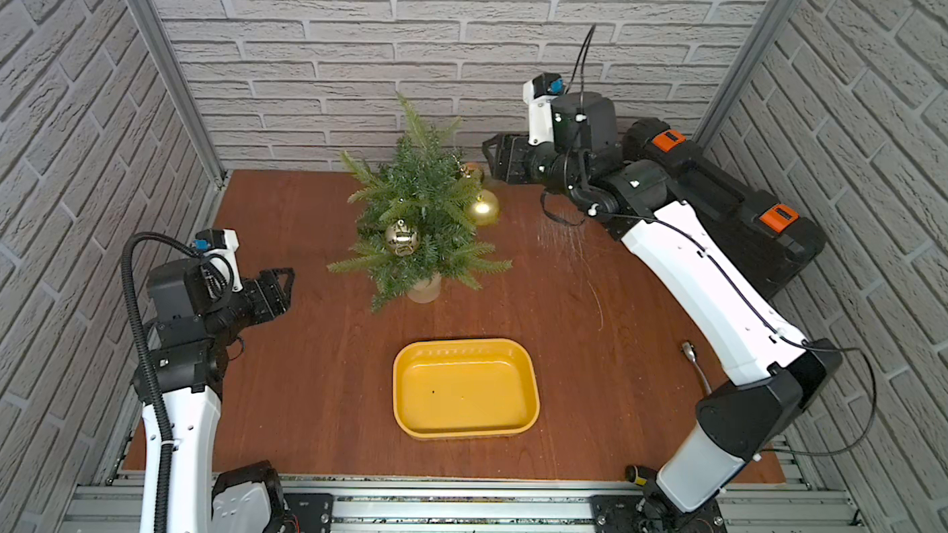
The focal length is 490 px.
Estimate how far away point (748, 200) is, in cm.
81.6
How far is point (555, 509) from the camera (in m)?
0.78
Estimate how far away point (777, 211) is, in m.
0.80
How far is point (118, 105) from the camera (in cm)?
86.8
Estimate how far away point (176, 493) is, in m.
0.43
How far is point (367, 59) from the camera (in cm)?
102.7
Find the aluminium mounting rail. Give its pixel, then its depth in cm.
(754, 521), 77.3 cm
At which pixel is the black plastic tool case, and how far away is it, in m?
(784, 242), 0.770 m
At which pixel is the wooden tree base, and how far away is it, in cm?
(426, 290), 97.8 cm
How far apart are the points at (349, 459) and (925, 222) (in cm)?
91.0
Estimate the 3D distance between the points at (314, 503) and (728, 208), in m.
0.85
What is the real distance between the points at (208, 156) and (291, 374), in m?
0.60
